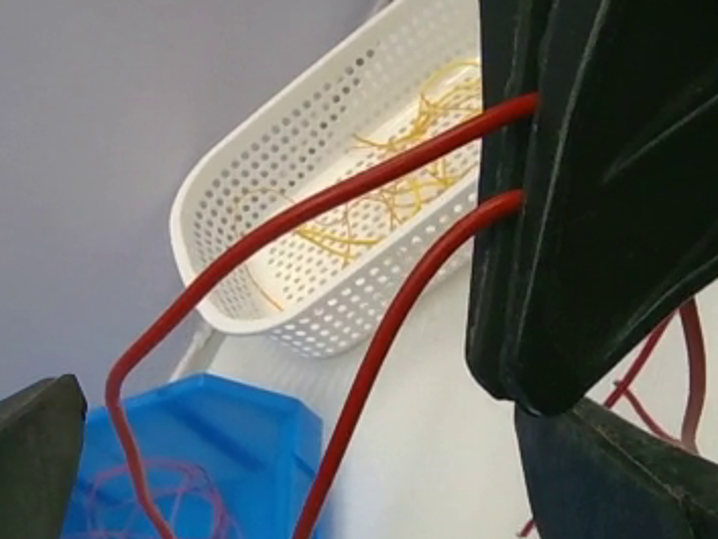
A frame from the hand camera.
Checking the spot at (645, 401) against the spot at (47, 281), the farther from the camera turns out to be the spot at (47, 281).
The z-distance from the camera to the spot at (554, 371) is 0.124 m.
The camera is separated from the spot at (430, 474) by 0.502 m.
